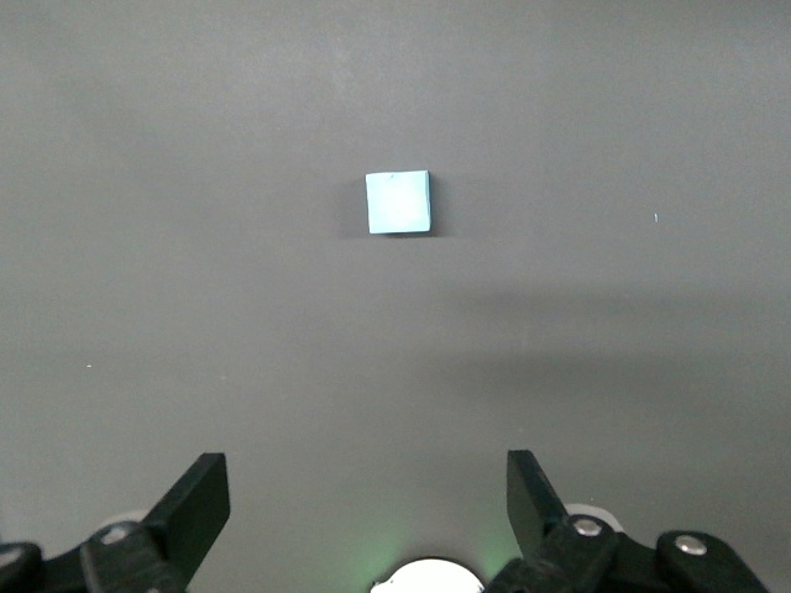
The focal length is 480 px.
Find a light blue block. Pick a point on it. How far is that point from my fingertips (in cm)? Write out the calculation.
Where the fingertips would meet: at (369, 482), depth ≈ 16.4 cm
Light blue block: at (399, 203), depth ≈ 49.1 cm
Forward = object depth - fingertip depth = 49.1 - 16.4 = 32.7 cm
Right of the fingertips ≈ 1.1 cm
Down from the fingertips ≈ -16.3 cm
Distance = √(forward² + right² + down²) = √(32.7² + 1.1² + (-16.3)²) = 36.6 cm
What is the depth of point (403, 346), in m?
0.58
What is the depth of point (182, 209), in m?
0.56
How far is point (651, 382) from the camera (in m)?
0.57
